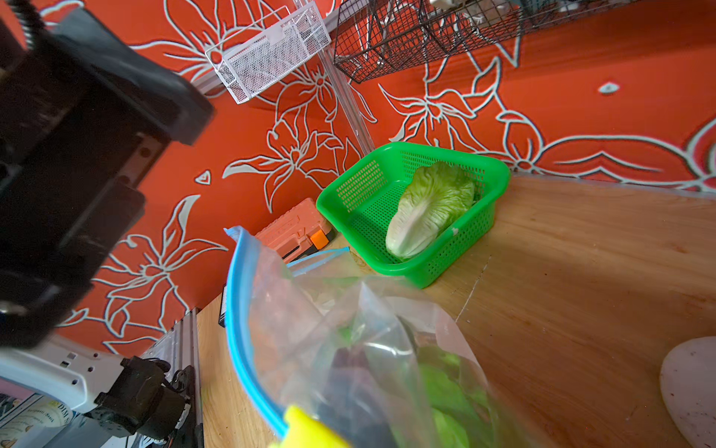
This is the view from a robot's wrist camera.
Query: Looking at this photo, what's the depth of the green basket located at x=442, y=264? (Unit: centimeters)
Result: Approximately 40.2 centimeters.
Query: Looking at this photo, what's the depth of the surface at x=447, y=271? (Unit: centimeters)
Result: Approximately 42.2 centimeters.
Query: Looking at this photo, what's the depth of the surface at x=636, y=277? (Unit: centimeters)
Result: Approximately 29.6 centimeters.
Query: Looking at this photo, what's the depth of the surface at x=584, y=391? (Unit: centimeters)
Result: Approximately 25.0 centimeters.
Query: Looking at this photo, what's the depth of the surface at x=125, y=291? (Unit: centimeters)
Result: Approximately 65.3 centimeters.
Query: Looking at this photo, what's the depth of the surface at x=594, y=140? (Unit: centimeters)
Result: Approximately 40.4 centimeters.
